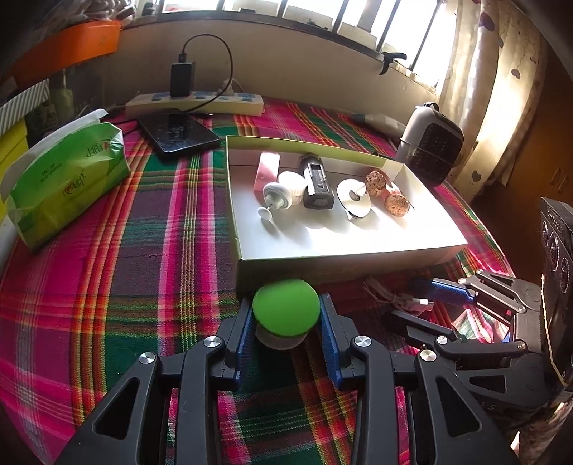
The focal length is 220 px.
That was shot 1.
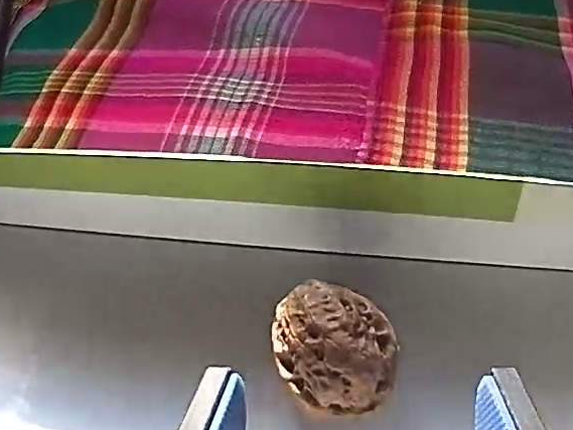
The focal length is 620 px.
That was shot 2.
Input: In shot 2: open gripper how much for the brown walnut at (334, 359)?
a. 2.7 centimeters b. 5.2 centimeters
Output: a
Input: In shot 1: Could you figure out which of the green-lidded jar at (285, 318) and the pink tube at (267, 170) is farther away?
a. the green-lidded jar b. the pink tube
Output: b
